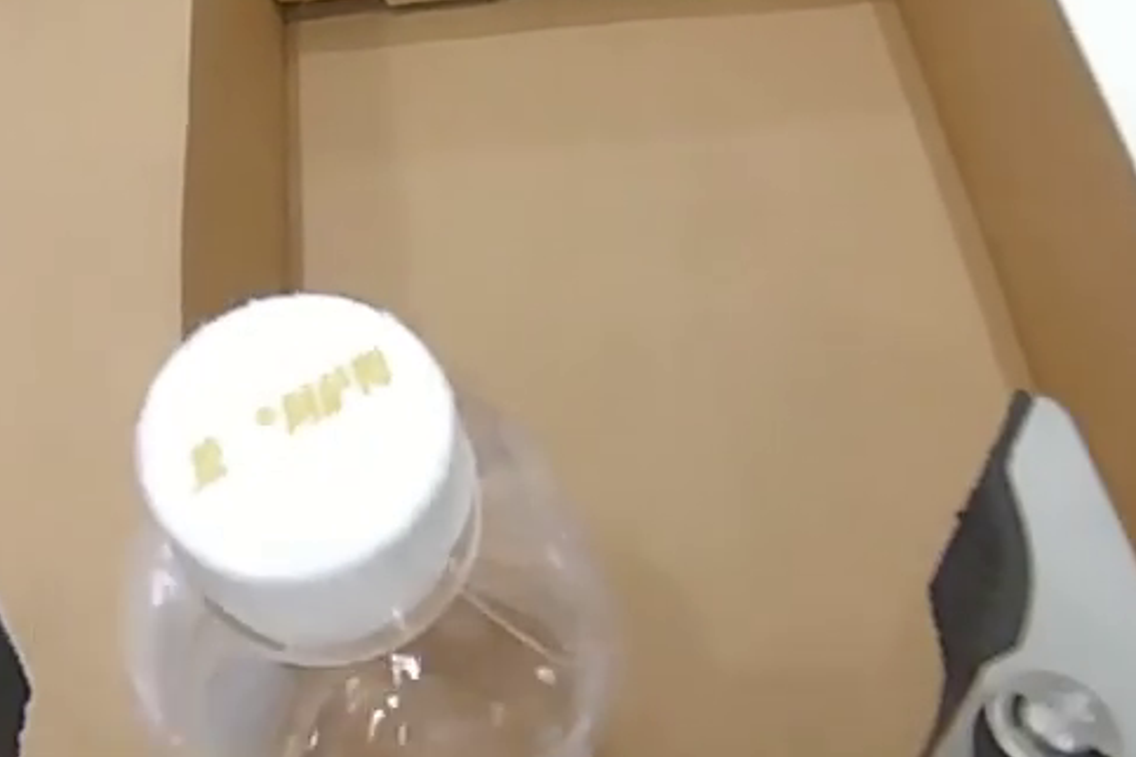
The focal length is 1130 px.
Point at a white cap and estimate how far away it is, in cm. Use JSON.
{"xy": [306, 466], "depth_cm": 9.9}
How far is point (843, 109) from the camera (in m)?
0.346
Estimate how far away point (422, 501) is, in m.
0.098
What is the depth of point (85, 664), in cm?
21.4
